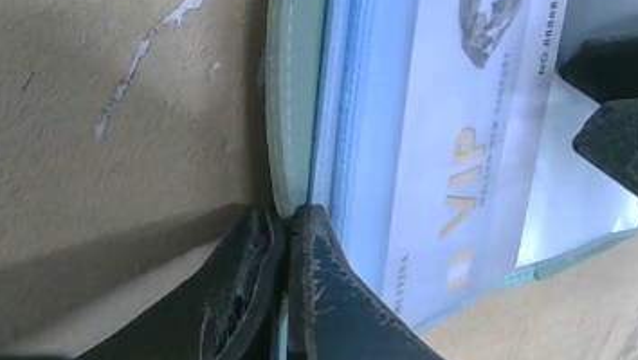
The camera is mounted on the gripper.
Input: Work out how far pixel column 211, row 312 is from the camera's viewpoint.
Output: About 0.092 m from the camera.
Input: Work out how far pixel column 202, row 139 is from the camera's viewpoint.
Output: About 0.143 m from the camera.
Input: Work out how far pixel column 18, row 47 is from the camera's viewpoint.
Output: About 0.115 m from the camera.
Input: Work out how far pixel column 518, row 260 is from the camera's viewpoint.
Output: About 0.212 m from the camera.
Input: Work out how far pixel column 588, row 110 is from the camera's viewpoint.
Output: About 0.210 m from the camera.
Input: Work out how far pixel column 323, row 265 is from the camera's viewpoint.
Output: About 0.109 m from the camera.
